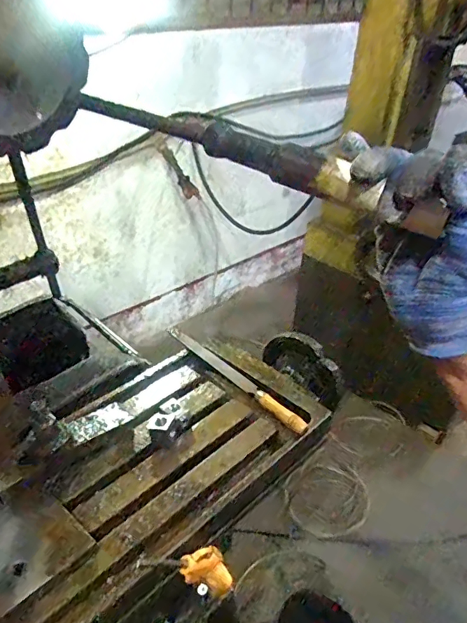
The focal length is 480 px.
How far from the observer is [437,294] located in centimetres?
27.6

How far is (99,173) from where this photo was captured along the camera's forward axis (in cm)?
170.6

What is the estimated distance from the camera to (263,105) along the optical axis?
217.6cm

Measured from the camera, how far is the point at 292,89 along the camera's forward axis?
2.099 m

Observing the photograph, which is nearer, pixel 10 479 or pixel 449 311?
pixel 449 311

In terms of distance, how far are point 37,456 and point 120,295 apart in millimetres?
1487

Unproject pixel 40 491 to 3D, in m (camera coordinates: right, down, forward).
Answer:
(-0.203, 0.189, 0.482)

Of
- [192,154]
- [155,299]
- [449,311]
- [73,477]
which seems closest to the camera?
[449,311]

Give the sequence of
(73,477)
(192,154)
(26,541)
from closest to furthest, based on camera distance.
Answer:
(26,541), (73,477), (192,154)

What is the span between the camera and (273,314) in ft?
7.091

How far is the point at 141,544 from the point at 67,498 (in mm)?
94

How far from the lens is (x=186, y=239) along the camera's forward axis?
81.60 inches

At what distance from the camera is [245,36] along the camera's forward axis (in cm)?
191.9

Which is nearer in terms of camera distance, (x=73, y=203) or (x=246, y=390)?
(x=246, y=390)

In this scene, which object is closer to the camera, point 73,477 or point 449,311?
point 449,311

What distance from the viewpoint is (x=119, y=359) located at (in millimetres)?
683

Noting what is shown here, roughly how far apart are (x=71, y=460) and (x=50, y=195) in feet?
4.323

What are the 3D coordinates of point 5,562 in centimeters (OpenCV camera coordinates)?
(-21.3, 23.4, 41.9)

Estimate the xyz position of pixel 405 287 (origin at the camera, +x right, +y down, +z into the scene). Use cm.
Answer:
(10.6, -1.4, 29.7)

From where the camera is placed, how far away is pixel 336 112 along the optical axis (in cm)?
222.8

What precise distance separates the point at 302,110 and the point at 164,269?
911 millimetres

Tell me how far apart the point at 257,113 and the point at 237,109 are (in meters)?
0.090

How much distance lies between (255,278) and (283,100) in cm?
89.6
